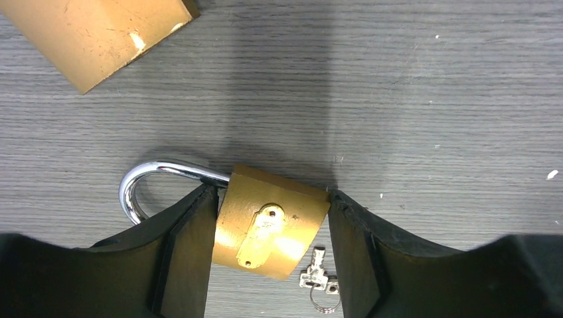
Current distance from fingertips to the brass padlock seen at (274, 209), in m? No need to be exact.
0.02 metres
